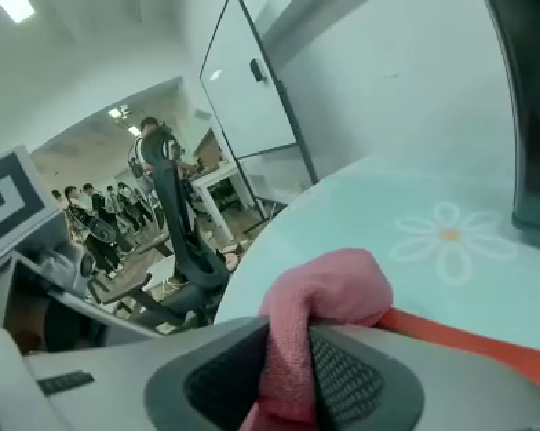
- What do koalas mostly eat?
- Koalas mostly eat eucalyptus leaves.
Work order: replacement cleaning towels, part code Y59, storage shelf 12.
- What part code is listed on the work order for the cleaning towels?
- The part code listed is Y59.
- Let me know the depth of the spot at <298, 346>. Round it.
- 9 centimeters or so.
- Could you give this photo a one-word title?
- Grasp
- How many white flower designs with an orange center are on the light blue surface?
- There is one flower design with an orange center.
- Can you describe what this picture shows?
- A gripper holds a pink cloth over a light blue table with a flower design, while an office chair, a whiteboard and a group of people appear in the room behind.
